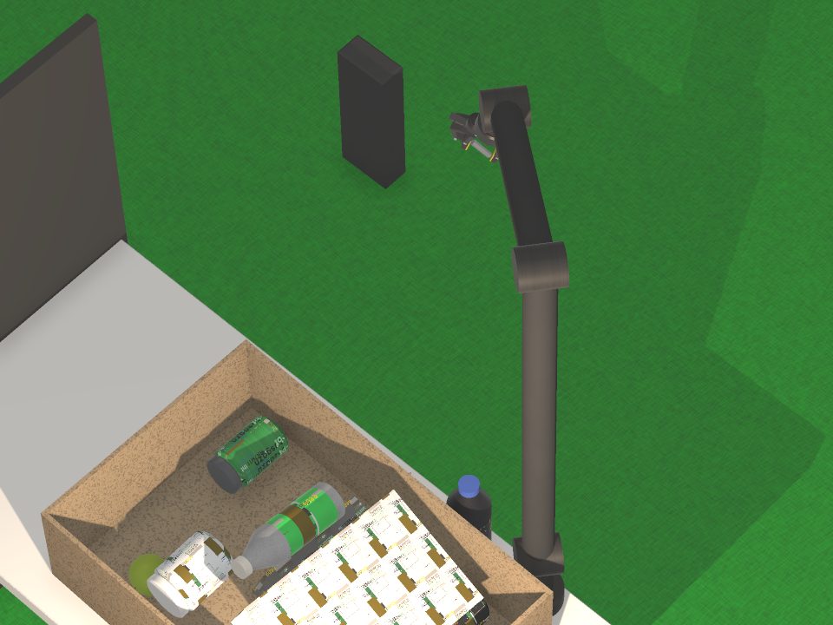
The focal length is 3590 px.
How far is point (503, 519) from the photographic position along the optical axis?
19.315ft

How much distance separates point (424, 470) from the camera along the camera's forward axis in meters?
5.942

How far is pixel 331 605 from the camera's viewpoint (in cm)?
486.4

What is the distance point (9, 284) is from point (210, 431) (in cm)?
37.0

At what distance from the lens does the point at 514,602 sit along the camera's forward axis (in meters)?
5.008

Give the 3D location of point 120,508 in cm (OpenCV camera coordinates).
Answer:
(-42.5, 28.1, 514.4)

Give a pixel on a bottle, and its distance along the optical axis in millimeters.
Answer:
(291, 529), 4963 millimeters

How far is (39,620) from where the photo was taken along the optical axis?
5793 mm

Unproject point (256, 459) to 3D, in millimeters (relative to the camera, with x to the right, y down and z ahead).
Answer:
(-230, 212, 5158)

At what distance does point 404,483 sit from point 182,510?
35.7 cm

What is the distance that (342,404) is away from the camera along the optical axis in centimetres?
601.6

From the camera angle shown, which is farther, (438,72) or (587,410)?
(438,72)

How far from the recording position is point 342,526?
16.586 ft

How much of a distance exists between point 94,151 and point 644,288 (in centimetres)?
126.8

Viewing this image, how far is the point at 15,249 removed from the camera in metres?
5.218

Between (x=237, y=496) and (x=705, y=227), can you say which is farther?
(x=705, y=227)

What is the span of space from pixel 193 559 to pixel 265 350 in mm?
1110

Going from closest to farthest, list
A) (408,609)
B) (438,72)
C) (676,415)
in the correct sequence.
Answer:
(408,609)
(676,415)
(438,72)
